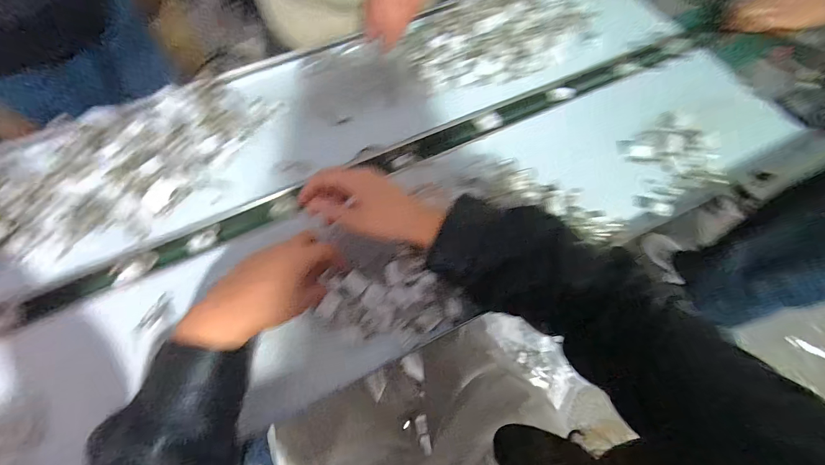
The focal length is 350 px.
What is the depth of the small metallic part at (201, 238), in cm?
44.5
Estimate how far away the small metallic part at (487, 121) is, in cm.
53.4
